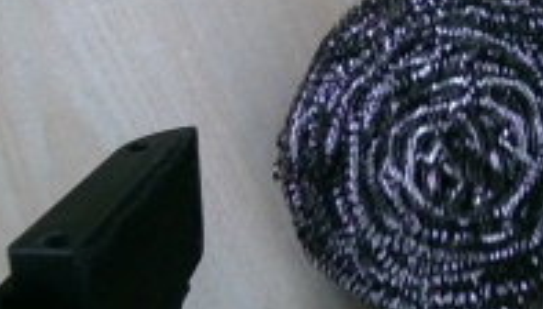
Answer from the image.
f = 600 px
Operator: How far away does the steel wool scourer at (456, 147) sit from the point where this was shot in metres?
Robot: 0.089
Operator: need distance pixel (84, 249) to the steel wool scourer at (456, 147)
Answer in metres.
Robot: 0.054
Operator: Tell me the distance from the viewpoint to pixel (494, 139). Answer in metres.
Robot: 0.088
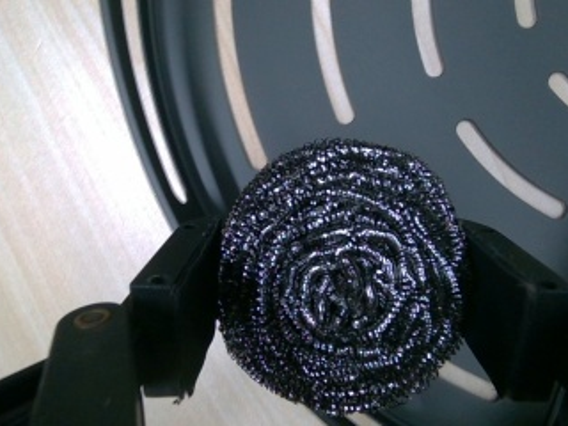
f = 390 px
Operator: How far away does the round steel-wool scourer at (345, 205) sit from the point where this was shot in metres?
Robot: 0.068
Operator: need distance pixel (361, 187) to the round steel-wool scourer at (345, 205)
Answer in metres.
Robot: 0.005
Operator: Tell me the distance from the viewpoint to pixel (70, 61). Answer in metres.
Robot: 0.166
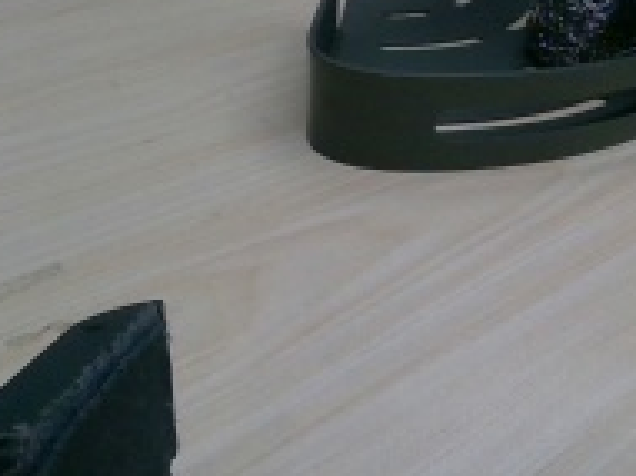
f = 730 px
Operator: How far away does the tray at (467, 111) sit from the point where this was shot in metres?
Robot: 0.279
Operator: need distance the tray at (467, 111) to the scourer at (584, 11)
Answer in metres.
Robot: 0.105
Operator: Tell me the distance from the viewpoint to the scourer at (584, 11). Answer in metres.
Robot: 0.336
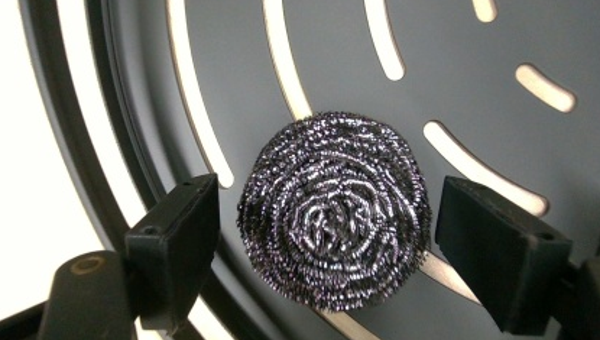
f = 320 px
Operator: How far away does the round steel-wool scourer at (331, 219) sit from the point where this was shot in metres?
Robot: 0.091
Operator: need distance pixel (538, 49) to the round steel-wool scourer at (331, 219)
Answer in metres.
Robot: 0.108
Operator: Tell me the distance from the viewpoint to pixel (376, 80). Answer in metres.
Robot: 0.126
